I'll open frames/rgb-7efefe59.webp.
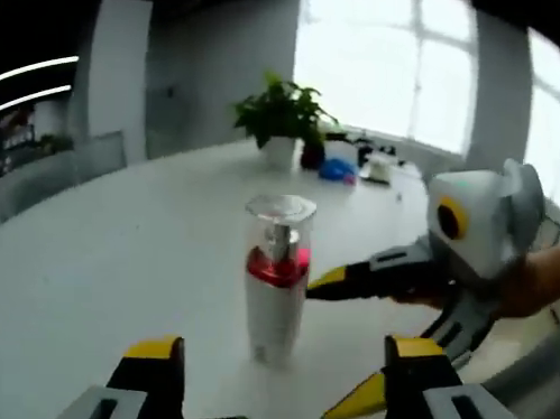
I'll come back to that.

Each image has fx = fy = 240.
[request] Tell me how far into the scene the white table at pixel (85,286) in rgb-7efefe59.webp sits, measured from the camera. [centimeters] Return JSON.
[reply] {"answer_cm": 25.8}
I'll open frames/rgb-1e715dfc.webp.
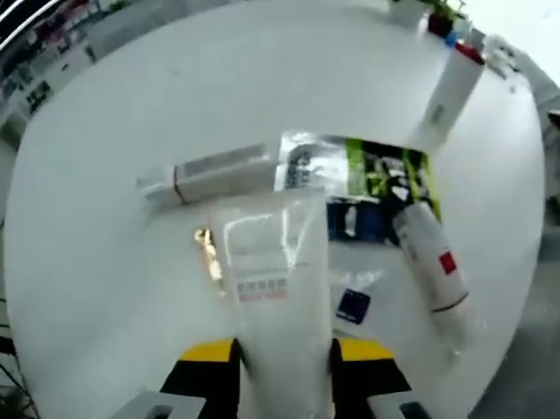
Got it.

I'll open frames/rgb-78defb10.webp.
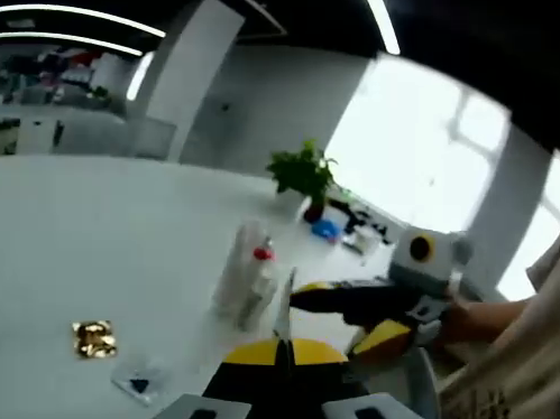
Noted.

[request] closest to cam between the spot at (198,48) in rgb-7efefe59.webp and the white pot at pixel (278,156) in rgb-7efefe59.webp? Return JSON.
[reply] {"answer": "white pot at pixel (278,156) in rgb-7efefe59.webp"}
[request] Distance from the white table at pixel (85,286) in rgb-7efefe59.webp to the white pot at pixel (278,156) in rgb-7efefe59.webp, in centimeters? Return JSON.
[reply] {"answer_cm": 73.6}
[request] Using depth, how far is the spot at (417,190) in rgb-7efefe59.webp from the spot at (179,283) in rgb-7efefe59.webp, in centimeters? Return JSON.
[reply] {"answer_cm": 93.2}
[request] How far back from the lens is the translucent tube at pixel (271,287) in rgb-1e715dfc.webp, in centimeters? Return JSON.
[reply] {"answer_cm": 8.5}
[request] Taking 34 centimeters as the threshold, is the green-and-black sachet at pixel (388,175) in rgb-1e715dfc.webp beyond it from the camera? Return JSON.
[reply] {"answer": false}
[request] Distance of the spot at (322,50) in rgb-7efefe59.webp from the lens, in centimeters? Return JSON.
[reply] {"answer_cm": 188.9}
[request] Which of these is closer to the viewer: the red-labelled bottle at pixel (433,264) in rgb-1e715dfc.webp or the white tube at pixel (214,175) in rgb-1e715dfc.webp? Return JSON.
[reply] {"answer": "red-labelled bottle"}
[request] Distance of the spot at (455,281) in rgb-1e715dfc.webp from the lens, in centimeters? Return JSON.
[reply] {"answer_cm": 13.1}
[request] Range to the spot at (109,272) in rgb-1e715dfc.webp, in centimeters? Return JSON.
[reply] {"answer_cm": 17.2}
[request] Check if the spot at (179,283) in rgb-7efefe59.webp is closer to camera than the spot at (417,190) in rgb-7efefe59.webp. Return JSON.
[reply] {"answer": true}
